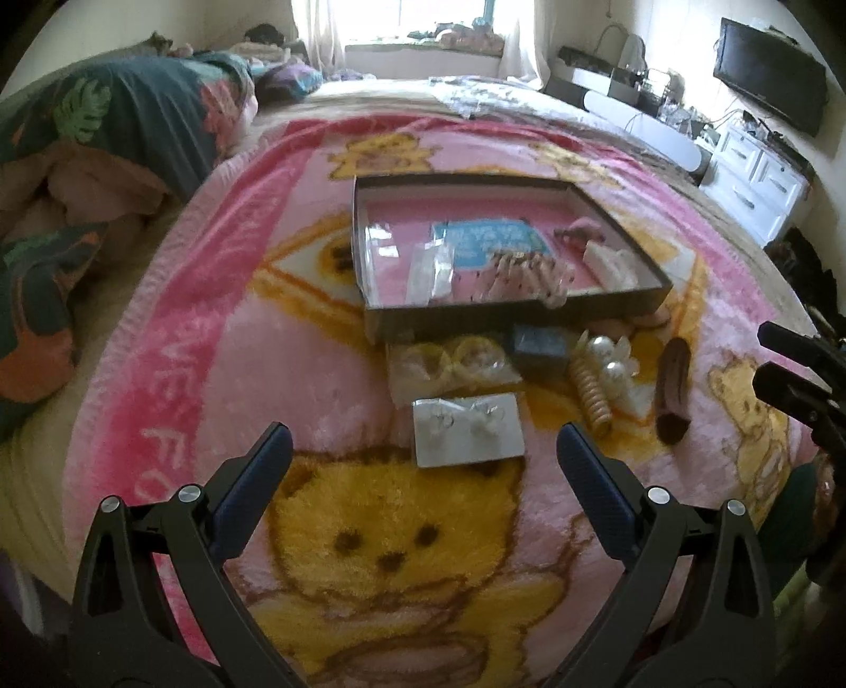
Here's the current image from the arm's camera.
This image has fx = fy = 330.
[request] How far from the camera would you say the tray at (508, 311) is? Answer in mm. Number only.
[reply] 225
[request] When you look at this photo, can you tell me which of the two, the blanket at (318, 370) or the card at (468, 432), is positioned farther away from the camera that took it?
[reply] blanket
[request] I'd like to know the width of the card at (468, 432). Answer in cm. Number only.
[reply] 4.0
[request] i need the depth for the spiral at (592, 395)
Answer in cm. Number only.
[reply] 20.2
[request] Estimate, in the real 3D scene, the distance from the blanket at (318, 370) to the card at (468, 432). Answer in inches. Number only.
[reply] 4.4
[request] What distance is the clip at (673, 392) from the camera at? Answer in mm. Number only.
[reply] 208
